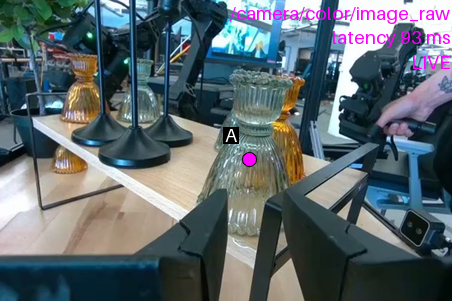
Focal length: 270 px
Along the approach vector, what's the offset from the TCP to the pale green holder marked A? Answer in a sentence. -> Along the tool axis, the pale green holder marked A sits beyond the tool tip by 0.050 meters.
